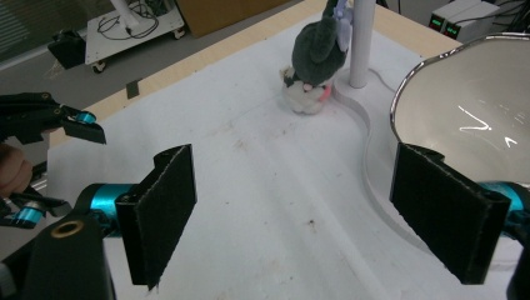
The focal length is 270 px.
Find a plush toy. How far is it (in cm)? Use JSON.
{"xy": [323, 39], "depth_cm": 23.2}
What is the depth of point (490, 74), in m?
0.216
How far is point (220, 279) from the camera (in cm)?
23.7
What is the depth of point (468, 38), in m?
1.160
